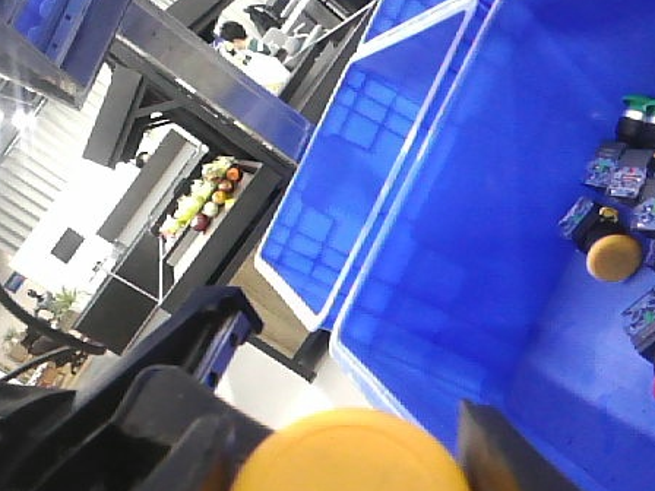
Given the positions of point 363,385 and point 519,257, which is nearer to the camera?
point 363,385

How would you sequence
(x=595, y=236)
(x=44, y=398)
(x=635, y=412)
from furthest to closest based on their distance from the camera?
(x=595, y=236) > (x=635, y=412) > (x=44, y=398)

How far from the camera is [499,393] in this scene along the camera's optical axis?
1.983 ft

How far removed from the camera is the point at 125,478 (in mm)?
187

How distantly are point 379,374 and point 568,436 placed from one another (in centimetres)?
14.2

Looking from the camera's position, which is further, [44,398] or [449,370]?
[449,370]

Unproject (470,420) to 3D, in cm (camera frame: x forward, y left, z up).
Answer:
(10.7, -2.1, -2.6)

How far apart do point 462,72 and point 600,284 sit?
19.3 centimetres

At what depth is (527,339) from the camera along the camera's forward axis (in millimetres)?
603

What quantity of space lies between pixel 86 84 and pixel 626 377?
74.6 cm

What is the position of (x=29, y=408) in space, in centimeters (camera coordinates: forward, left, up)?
(18.2, 7.5, -4.1)

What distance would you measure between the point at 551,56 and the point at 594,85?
0.044 metres

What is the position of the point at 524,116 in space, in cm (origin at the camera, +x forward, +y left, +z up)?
(57.4, -15.6, 10.2)

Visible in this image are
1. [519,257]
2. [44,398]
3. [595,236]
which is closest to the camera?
[44,398]

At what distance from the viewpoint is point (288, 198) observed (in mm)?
1005

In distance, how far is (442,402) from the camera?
546 millimetres

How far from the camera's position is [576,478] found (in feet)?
1.565

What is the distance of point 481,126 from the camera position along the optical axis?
0.567 meters

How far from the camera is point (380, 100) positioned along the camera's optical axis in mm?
989

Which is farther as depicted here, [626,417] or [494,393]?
[494,393]

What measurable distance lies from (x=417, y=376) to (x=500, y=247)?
0.125m

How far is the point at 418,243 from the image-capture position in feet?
1.867

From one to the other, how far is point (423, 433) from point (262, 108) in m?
0.966
